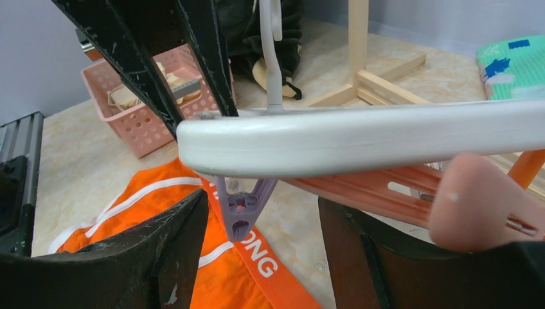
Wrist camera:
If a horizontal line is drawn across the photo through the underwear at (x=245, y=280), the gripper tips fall above it.
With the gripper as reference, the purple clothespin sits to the left.
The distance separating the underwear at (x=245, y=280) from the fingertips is 14.0 centimetres.
